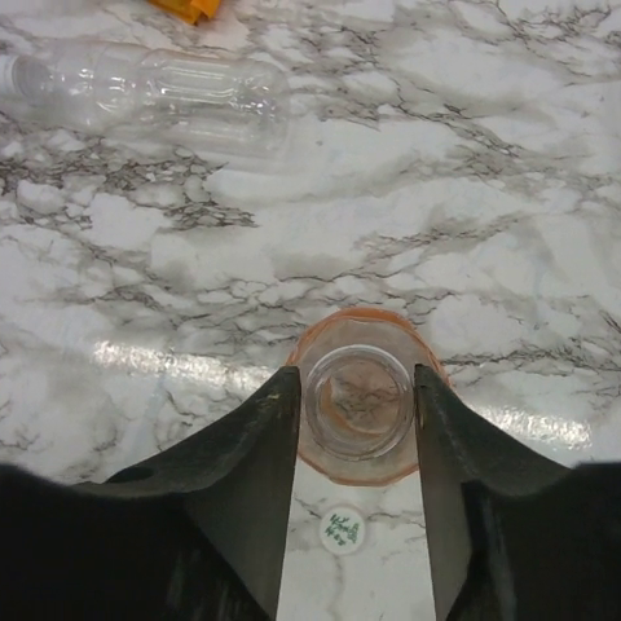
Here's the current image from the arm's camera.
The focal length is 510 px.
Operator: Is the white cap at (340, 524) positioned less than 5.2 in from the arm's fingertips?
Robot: No.
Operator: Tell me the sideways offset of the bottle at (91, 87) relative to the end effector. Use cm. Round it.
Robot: Roughly 21 cm left.
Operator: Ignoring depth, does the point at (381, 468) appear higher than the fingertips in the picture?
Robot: No.
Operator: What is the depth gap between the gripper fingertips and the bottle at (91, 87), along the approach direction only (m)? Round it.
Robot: Roughly 0.31 m.
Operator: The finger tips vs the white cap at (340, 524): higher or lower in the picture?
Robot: The finger tips are higher in the picture.
